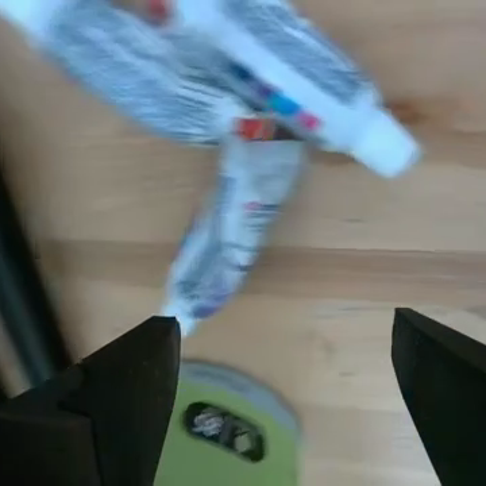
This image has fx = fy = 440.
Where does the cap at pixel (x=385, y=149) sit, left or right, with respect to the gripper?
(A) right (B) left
A

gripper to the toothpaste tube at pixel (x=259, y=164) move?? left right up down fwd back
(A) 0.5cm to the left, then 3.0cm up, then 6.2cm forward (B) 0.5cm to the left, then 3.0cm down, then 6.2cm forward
A

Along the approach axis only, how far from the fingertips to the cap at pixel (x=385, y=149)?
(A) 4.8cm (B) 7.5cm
A

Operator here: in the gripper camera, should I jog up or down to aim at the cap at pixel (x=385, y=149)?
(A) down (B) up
B

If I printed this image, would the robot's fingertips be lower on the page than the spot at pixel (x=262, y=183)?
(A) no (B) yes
B

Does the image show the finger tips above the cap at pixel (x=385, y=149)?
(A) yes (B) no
B

